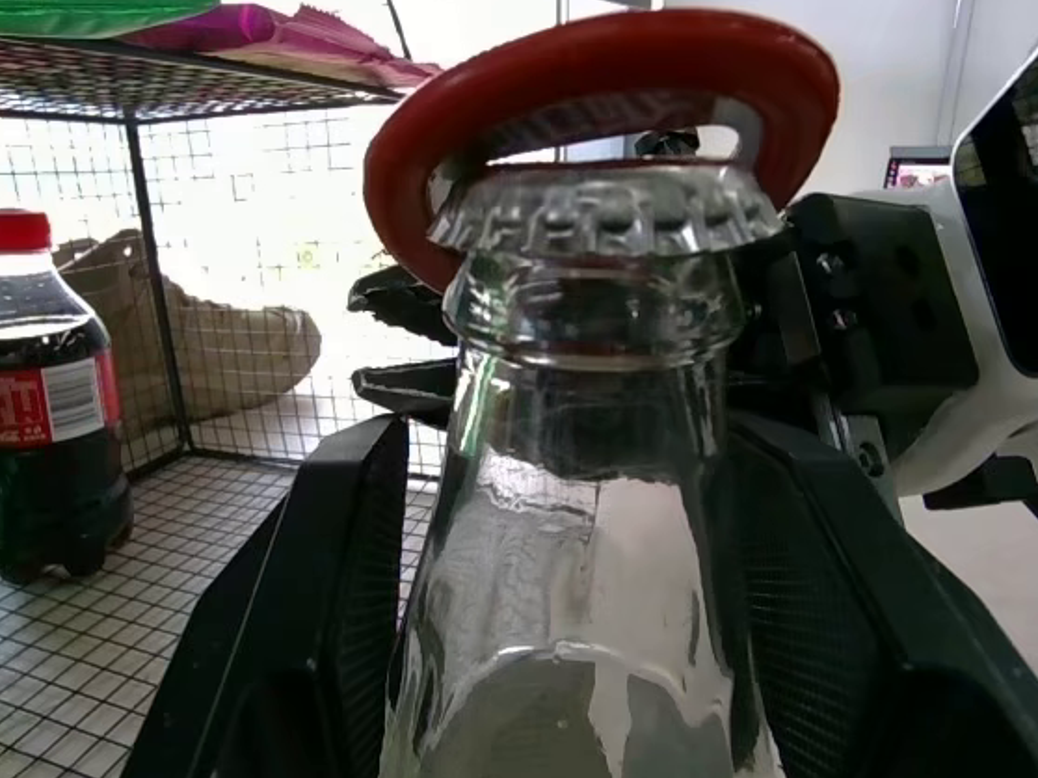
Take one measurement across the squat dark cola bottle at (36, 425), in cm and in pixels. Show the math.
Physical size: about 15.0 cm
Edges: (7, 211), (56, 563)
Size in pixels = sqrt((56 - 7)^2 + (563 - 211)^2) = 355 px
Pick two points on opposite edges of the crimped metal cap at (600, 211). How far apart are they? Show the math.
Physical size: about 3.2 cm
Edges: (441, 211), (774, 211)
Size in pixels = 774 - 441 = 333 px
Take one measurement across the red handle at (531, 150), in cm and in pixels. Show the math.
Physical size: about 4.3 cm
Edges: (365, 192), (836, 75)
Size in pixels = sqrt((836 - 365)^2 + (192 - 75)^2) = 485 px
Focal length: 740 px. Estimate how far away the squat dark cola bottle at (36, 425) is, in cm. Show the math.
Depth = focal length * physical size / size in pixels = 740 * 15.0 / 355 = 31.3 cm
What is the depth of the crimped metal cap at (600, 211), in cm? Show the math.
Depth = focal length * physical size / size in pixels = 740 * 3.2 / 333 = 7.1 cm
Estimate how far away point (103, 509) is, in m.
0.326
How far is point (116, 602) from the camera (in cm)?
30.6
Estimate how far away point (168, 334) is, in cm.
46.6
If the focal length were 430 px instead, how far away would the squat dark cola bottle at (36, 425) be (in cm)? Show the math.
Depth = focal length * physical size / size in pixels = 430 * 15.0 / 355 = 18.2 cm
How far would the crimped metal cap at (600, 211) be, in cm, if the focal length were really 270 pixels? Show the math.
Depth = focal length * physical size / size in pixels = 270 * 3.2 / 333 = 2.6 cm
